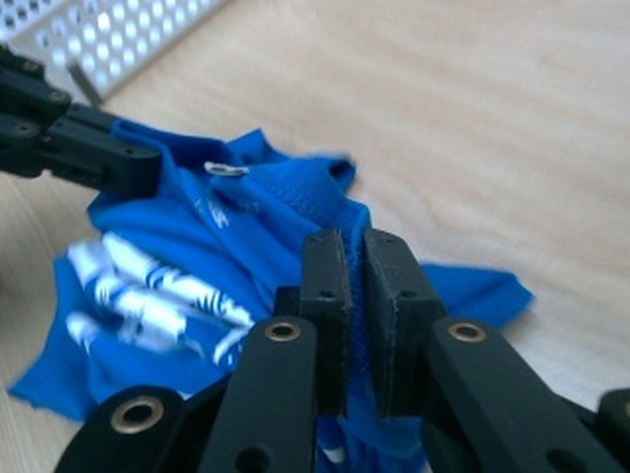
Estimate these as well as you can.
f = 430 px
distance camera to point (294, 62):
0.287 meters
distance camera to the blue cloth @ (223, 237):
0.150 meters
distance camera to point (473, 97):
0.213 meters
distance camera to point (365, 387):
0.095 meters
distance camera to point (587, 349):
0.136 meters
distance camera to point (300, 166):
0.188 meters
